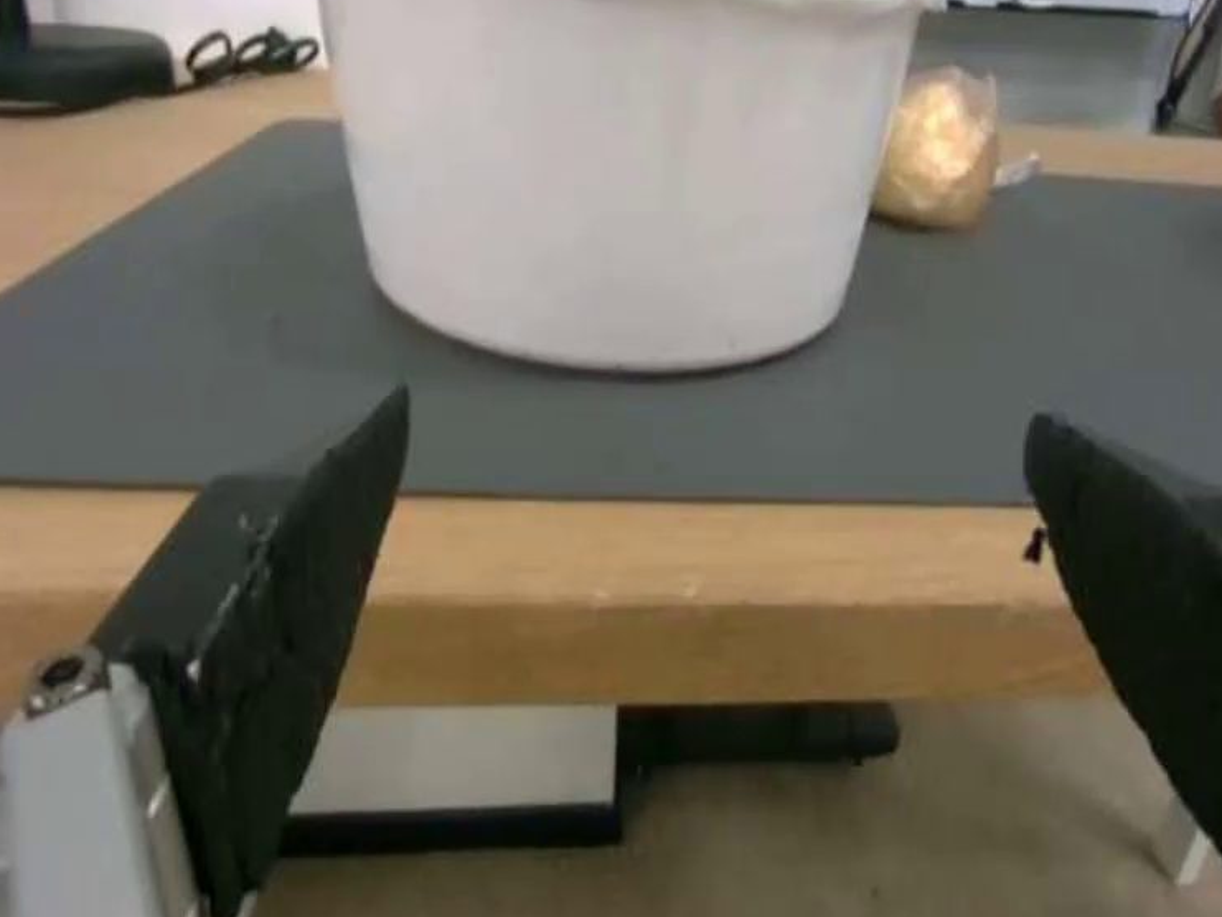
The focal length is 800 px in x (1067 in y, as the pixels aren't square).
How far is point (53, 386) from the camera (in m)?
0.241
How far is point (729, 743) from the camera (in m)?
1.227
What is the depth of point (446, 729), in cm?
105.2
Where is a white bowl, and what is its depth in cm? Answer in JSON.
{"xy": [617, 152], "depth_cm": 23.7}
